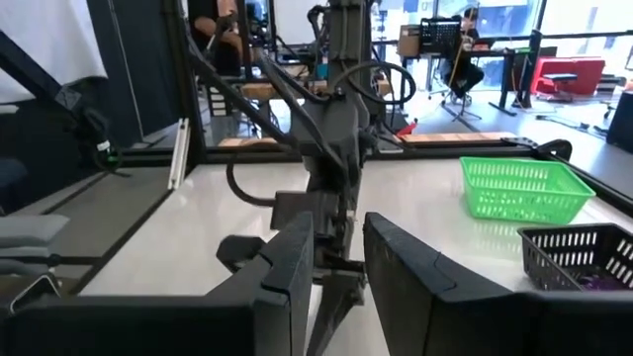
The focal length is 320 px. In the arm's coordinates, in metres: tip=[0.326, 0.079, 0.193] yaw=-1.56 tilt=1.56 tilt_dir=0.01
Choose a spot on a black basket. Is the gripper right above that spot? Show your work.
Black basket: at (579, 255)
Where the gripper would land: below the picture
Offset right in the picture: about 0.279 m
Offset up in the picture: about 0.202 m
Picture right, in the arm's axes = (cos(yaw), sin(yaw)) = (cos(-1.56), sin(-1.56)) = (0.011, -1.000)
Picture up, in the arm's axes = (-sin(yaw), cos(yaw)) = (1.000, 0.011)
Move = offset right * picture right + offset up * picture up = 0.279 * (0.011, -1.000) + 0.202 * (1.000, 0.011) = (0.205, -0.277) m
Target = tip + move = (0.326, 0.079) + (0.205, -0.277) = (0.531, -0.198) m
Length of the move = sqrt(0.205^2 + (-0.277)^2) = 0.345 m
Lined up (within 0.02 m)? 0.345 >= 0.02, so no
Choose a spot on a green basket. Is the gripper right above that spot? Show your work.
Green basket: at (519, 191)
Where the gripper would land: below the picture
Offset right in the picture: about 0.261 m
Offset up in the picture: about 0.297 m
Picture right, in the arm's axes = (cos(yaw), sin(yaw)) = (cos(-1.56), sin(-1.56)) = (0.011, -1.000)
Picture up, in the arm's axes = (-sin(yaw), cos(yaw)) = (1.000, 0.011)
Move = offset right * picture right + offset up * picture up = 0.261 * (0.011, -1.000) + 0.297 * (1.000, 0.011) = (0.300, -0.258) m
Target = tip + move = (0.326, 0.079) + (0.300, -0.258) = (0.626, -0.179) m
Length of the move = sqrt(0.300^2 + (-0.258)^2) = 0.396 m
Lined up (within 0.02 m)? 0.396 >= 0.02, so no
